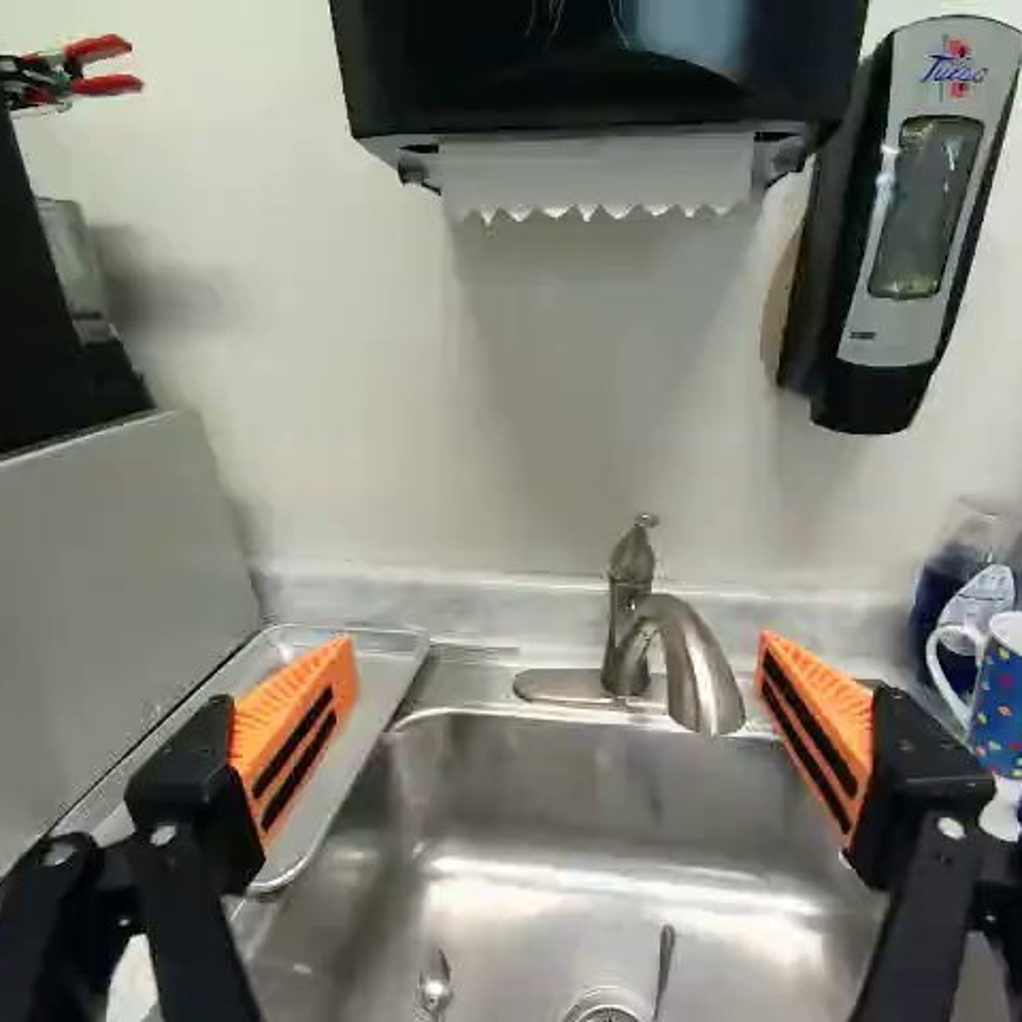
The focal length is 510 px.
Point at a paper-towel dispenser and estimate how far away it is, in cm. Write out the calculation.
Pixel: (597, 62)
Edges: (345, 95), (846, 95)
Span in the image = 846 - 345 = 501 px
Physical span ≈ 28.8 cm
Depth = focal length · physical span / span in the image = 510 · 28.8 / 501 = 29.3 cm
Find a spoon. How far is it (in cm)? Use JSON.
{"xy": [435, 984], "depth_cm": 51.0}
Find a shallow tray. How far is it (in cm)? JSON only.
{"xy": [373, 720], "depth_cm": 56.2}
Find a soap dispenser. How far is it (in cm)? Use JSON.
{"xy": [908, 226], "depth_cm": 38.8}
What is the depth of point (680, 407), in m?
0.561
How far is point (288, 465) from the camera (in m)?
0.644
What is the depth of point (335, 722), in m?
0.168
